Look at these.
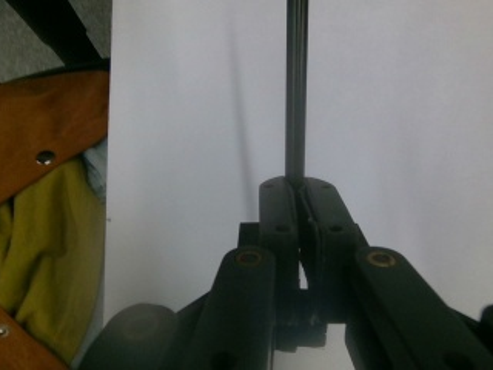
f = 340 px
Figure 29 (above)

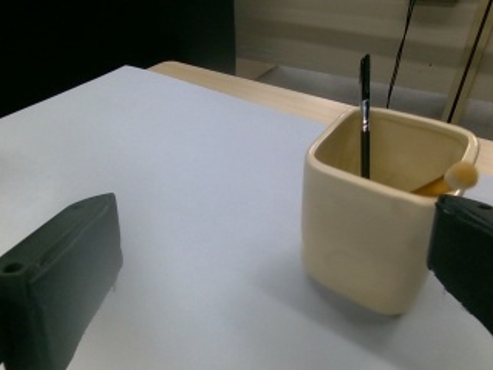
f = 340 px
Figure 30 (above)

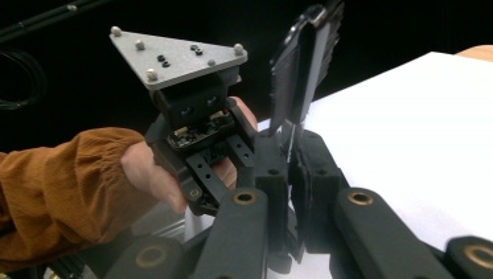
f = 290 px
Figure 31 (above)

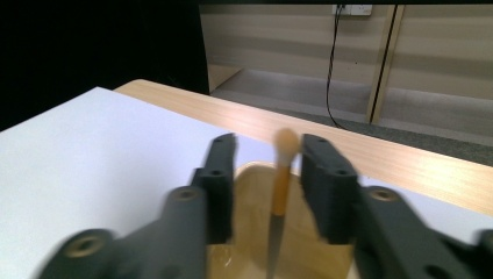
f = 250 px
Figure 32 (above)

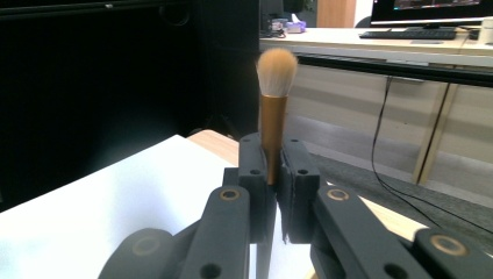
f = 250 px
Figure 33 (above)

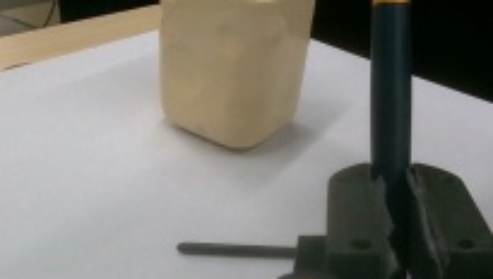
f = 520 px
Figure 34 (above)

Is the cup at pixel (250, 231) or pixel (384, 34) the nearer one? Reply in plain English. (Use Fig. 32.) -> Between the cup at pixel (250, 231) and pixel (384, 34), the one more in the foreground is the cup at pixel (250, 231).
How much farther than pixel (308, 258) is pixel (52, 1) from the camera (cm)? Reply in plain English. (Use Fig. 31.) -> Measured from the camera, pixel (52, 1) sits behind pixel (308, 258) by 58.8 cm.
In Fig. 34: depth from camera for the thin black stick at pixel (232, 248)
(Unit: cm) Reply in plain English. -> The camera depth at the thin black stick at pixel (232, 248) is 28.5 cm.
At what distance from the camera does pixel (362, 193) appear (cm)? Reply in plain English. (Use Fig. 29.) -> The range from the camera to pixel (362, 193) is 20.0 cm.
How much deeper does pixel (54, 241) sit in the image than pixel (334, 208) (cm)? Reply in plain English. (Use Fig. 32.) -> With pixel (334, 208) set to zero depth, pixel (54, 241) sits at 18.7 cm.
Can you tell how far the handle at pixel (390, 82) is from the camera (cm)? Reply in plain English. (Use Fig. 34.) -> Looking through the camera, the handle at pixel (390, 82) is about 8.8 cm away.
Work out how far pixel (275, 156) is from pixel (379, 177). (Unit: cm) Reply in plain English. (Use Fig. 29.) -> The 3D distance between pixel (275, 156) and pixel (379, 177) comes to 6.6 cm.
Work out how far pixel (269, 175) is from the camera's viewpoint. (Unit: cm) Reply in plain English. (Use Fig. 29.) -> As far as I can tell, pixel (269, 175) is 21.1 cm from the camera.
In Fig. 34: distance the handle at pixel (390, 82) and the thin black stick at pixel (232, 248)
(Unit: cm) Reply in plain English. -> The actual distance between the handle at pixel (390, 82) and the thin black stick at pixel (232, 248) is close to 21.1 cm.
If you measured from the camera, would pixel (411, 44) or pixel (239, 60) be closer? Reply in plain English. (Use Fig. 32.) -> Between pixel (239, 60) and pixel (411, 44), the nearer to the camera turns out to be pixel (411, 44).
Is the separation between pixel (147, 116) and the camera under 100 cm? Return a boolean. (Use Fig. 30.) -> true
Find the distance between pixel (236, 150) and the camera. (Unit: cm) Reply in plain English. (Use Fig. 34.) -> Measured from the camera, pixel (236, 150) is 37.6 cm away.
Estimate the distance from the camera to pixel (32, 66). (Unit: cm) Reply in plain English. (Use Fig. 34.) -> Relative to the camera, pixel (32, 66) sits at a depth of 45.8 cm.
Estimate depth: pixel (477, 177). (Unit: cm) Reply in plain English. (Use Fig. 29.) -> Relative to the camera, pixel (477, 177) sits at a depth of 19.1 cm.
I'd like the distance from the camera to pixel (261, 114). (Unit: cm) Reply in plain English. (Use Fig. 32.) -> The depth of pixel (261, 114) is 45.1 cm.
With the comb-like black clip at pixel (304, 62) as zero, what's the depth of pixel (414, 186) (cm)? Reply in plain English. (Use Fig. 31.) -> The front-to-back separation from the comb-like black clip at pixel (304, 62) back to pixel (414, 186) is 20.3 cm.
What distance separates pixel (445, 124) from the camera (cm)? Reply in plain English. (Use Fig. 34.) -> Pixel (445, 124) appears at a camera distance of 45.2 cm.
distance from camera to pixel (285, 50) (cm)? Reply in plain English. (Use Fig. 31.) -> The range from the camera to pixel (285, 50) is 7.5 cm.
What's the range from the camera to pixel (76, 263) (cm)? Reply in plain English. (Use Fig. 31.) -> Looking through the camera, pixel (76, 263) is about 135.0 cm away.
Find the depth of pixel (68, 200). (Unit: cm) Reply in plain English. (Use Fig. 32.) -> The depth of pixel (68, 200) is 30.5 cm.
